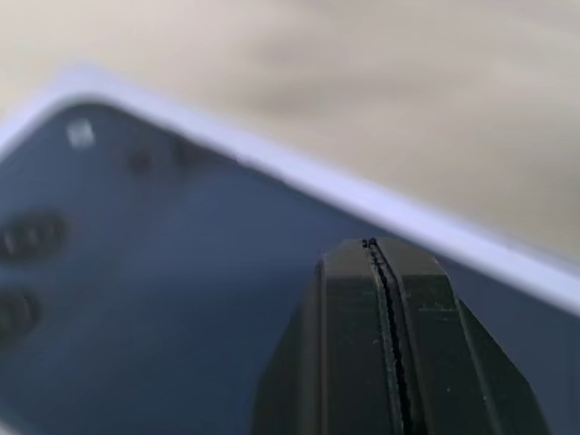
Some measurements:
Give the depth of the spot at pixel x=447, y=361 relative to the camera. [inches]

Maybe 2.5 inches.

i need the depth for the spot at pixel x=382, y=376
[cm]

6.3 centimetres from the camera.

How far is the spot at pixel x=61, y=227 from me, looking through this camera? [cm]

14.8 centimetres from the camera.

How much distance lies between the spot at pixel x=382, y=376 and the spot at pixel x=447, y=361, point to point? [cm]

About 0.7 centimetres.

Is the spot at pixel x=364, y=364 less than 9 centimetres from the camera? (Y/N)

Y

